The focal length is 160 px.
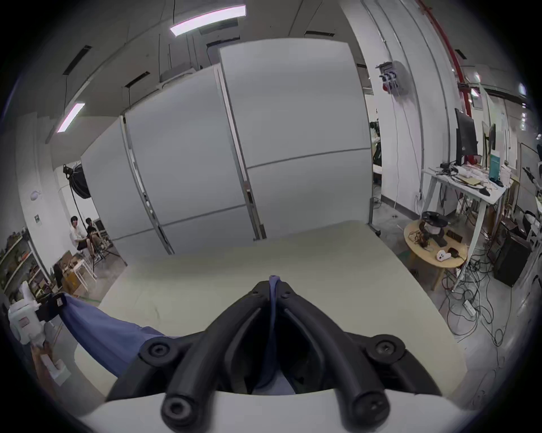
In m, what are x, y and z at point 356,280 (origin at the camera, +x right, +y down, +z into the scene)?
(0.382, 0.282, 0.612)

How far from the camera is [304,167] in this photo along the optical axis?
1.265 m

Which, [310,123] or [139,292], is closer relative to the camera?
[139,292]

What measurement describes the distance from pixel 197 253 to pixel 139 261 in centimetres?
65.3

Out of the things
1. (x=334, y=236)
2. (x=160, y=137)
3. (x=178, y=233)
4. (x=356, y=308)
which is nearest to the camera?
(x=356, y=308)

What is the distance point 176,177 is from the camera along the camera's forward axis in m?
1.223

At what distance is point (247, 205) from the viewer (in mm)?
1391

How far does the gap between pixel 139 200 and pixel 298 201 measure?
1.572m

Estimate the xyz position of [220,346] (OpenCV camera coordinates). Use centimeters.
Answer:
(-2.0, 5.1, 4.8)

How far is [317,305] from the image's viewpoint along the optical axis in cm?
56.0

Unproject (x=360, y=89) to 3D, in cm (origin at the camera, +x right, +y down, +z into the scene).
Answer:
(80.7, -114.5, 98.9)

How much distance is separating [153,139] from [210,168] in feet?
2.042

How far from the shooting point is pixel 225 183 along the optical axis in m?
1.290

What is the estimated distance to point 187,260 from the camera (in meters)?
1.005

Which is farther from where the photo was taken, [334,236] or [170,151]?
[170,151]

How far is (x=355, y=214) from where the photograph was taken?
1.506 metres

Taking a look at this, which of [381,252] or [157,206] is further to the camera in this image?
[157,206]

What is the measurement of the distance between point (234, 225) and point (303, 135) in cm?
98.6

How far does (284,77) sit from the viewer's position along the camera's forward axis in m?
0.939

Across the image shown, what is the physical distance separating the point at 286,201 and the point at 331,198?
429mm

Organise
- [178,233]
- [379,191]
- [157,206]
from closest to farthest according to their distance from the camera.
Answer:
[157,206], [178,233], [379,191]

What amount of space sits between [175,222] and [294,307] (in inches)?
63.96

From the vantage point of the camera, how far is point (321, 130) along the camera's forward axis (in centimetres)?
114.5
